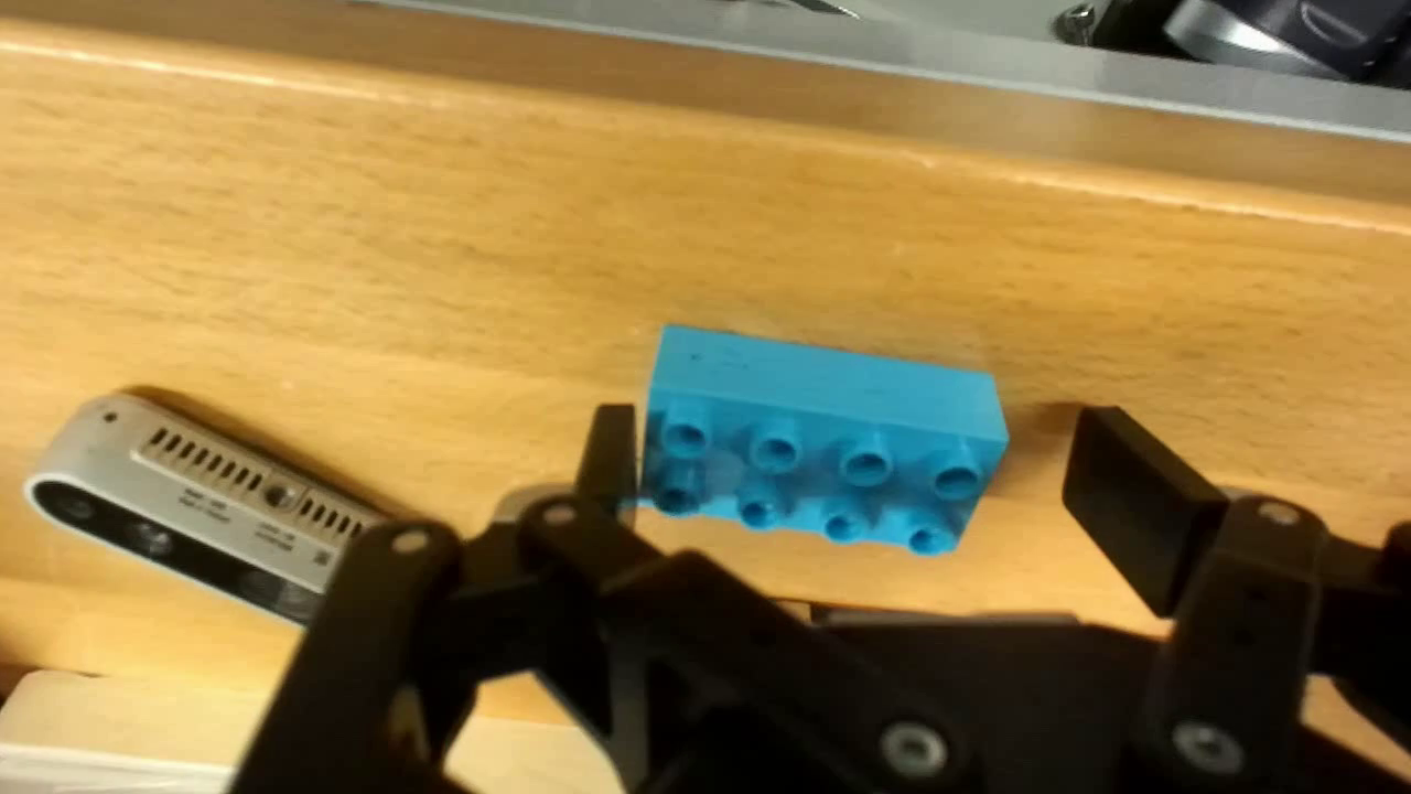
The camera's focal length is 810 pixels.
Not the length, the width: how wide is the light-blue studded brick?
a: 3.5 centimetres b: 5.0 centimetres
a: 3.5 centimetres
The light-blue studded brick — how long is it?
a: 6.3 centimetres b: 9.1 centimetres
a: 6.3 centimetres
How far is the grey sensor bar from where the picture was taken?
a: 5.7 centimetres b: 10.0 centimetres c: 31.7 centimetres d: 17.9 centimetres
d: 17.9 centimetres
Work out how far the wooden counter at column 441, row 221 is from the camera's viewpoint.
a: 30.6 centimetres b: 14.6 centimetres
b: 14.6 centimetres
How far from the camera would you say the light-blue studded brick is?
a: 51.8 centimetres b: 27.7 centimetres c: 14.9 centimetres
c: 14.9 centimetres
